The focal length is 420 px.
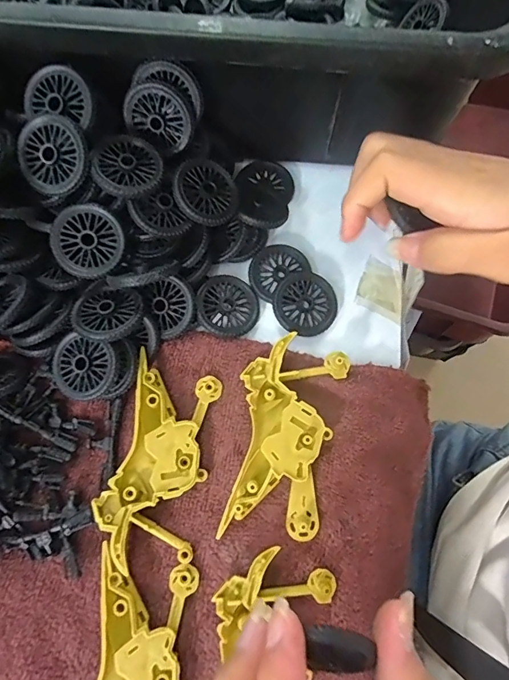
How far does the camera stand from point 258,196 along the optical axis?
0.263 meters

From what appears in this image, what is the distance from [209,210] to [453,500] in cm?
29.8

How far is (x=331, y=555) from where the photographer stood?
214 millimetres

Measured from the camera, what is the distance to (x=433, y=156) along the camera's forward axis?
7.85 inches

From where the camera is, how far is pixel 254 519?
221 mm

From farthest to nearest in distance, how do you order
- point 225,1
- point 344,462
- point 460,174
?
point 225,1, point 344,462, point 460,174

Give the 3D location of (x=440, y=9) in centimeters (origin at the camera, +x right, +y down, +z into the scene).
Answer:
(12.4, -22.0, 28.2)

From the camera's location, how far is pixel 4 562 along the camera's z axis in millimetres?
209

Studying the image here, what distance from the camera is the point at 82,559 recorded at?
21.3 centimetres

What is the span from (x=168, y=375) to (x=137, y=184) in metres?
0.104

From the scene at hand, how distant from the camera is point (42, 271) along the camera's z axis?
0.756ft

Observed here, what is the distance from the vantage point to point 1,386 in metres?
0.223

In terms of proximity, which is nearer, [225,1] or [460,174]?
[460,174]

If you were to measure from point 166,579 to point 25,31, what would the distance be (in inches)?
10.71

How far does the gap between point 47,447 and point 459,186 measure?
0.784 ft

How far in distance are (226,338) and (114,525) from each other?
11.2cm

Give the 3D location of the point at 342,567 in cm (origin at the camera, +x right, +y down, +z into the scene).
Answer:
(4.5, 11.5, 21.3)

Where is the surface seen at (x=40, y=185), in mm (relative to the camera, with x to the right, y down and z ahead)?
(-110, -79, 217)

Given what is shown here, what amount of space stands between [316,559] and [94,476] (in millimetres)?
123

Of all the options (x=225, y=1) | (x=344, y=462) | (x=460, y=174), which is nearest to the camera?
(x=460, y=174)

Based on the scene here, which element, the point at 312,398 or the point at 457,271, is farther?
the point at 312,398

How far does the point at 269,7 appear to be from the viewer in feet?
1.030
